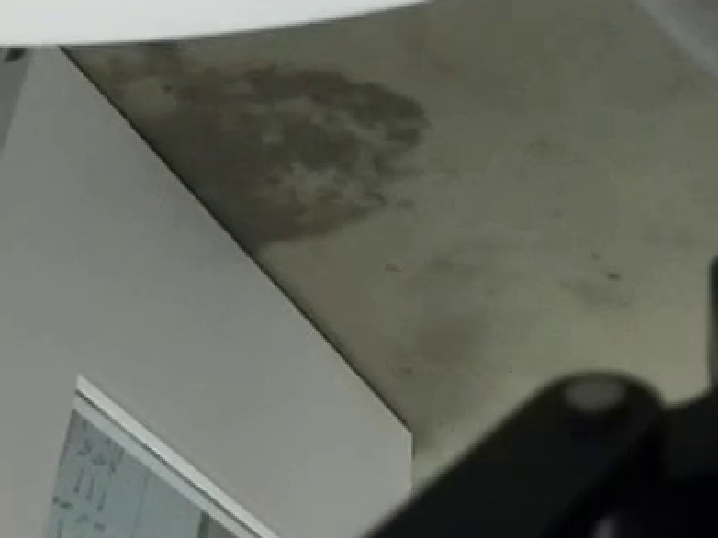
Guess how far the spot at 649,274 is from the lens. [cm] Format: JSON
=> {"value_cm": 185.4}
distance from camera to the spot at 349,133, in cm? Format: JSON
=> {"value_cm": 166.7}
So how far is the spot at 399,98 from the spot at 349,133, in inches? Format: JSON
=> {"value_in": 3.5}
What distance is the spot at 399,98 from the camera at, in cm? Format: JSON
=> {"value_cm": 160.8}
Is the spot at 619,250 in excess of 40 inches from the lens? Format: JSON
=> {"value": true}
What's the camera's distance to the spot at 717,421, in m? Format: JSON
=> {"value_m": 0.126}
